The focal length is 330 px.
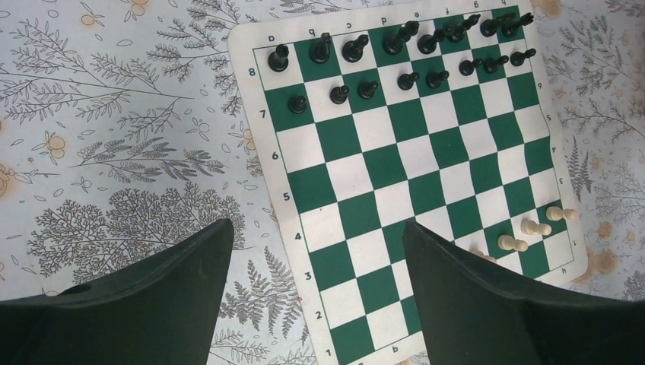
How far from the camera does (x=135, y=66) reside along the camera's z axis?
0.258 metres

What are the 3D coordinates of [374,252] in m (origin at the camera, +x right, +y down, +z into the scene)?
(0.047, 0.062, 0.309)

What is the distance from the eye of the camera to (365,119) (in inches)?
12.12

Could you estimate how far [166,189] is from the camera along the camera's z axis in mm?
263

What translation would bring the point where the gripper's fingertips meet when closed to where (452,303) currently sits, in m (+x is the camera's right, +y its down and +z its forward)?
(0.040, 0.016, -0.053)

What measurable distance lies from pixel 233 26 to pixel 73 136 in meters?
0.154

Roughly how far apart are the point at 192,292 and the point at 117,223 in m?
0.197

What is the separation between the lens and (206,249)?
4.37 inches

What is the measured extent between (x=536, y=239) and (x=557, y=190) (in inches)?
2.48

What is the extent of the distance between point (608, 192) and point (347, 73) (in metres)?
0.353

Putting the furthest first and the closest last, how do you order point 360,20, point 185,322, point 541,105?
point 541,105
point 360,20
point 185,322

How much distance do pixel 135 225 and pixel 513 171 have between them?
371mm

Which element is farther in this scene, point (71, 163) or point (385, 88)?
point (385, 88)

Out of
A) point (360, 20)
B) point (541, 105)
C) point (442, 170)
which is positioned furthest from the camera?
point (541, 105)

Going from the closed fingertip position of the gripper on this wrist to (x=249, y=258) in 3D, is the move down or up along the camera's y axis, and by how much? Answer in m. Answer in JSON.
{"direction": "down", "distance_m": 0.043}

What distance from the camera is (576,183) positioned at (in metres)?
0.379

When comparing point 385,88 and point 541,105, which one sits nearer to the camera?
point 385,88

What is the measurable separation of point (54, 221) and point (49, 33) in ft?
0.463

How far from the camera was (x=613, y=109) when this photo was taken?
39.5cm

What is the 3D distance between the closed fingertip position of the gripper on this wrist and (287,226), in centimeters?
14.1

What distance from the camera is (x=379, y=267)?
311 millimetres

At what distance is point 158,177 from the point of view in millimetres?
262

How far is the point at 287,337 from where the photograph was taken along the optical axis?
288 mm

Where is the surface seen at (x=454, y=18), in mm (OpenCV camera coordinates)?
(134, -173, 335)

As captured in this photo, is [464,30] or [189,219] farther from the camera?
[464,30]

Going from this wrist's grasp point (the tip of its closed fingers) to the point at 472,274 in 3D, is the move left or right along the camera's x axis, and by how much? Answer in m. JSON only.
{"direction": "right", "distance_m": 0.042}

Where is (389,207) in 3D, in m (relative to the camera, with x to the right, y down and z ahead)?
(0.062, 0.021, 0.313)
